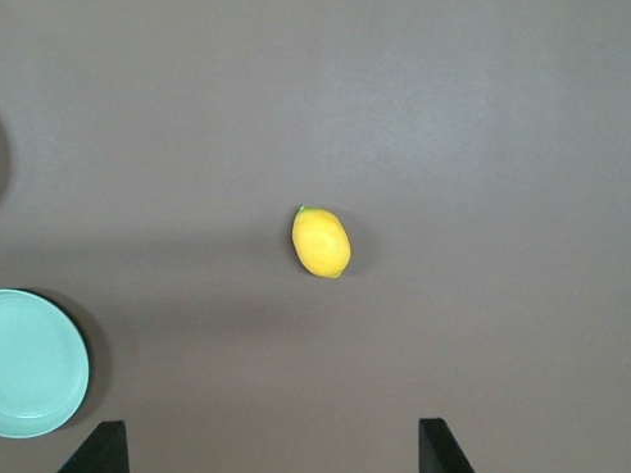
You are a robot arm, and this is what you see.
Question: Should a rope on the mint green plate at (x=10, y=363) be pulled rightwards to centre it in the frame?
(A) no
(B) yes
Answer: B

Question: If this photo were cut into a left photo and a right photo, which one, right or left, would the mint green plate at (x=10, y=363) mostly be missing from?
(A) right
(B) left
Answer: A

